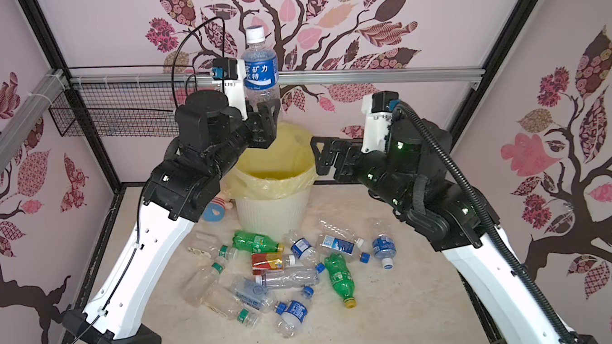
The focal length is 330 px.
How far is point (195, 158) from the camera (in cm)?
45.3
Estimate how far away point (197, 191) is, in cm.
43.2
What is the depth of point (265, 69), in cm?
54.3
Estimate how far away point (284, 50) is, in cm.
91.1
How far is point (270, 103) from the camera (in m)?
0.582
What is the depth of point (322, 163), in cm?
53.4
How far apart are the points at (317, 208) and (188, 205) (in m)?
0.781
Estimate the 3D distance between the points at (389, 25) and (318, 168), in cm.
58.4
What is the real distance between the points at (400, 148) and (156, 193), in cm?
32.5
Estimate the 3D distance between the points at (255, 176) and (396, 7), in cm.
55.6
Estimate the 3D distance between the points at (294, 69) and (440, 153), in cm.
68.9
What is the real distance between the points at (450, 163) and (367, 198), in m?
0.173
